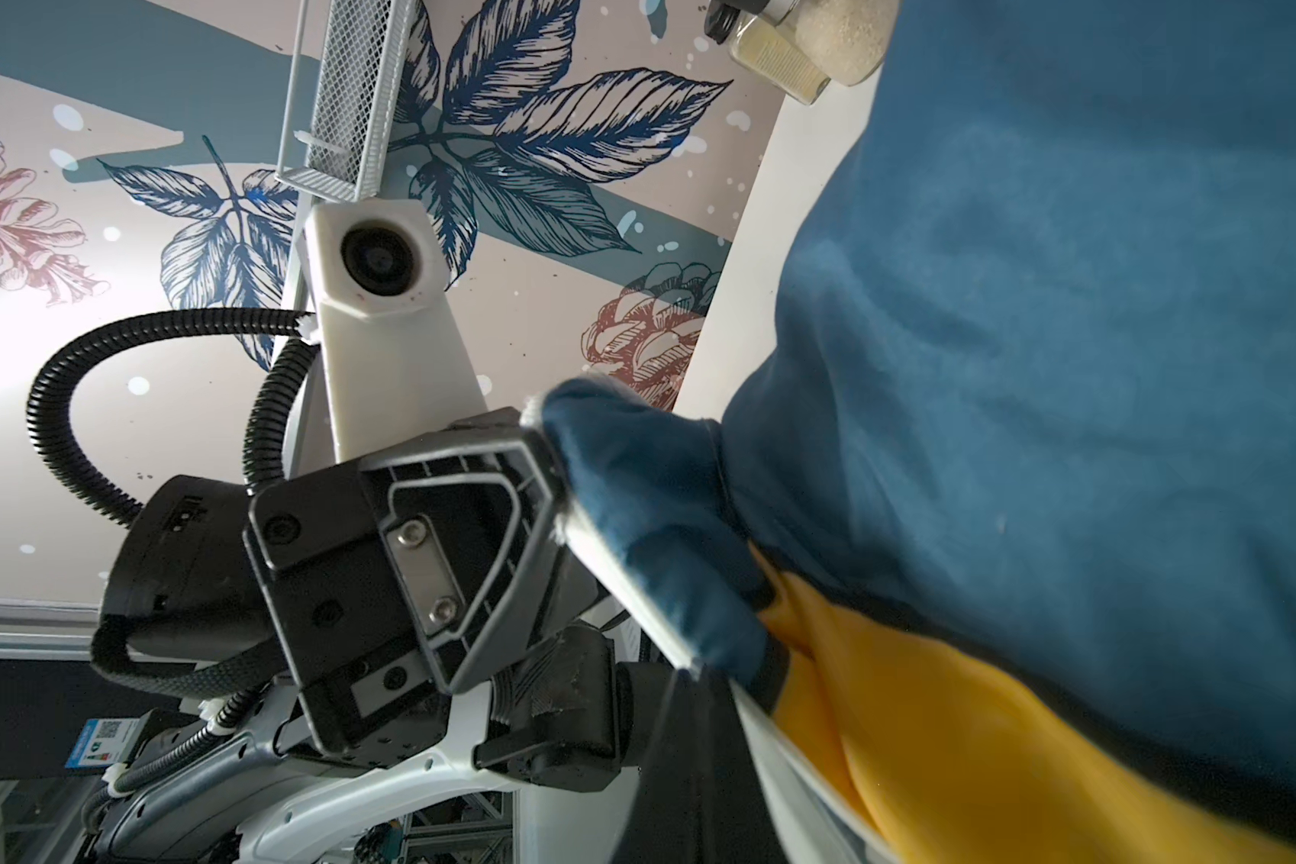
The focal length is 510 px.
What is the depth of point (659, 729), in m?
0.08
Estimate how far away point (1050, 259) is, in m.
0.06
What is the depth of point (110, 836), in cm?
26.2
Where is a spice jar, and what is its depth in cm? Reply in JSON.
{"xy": [765, 54], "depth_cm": 40.6}
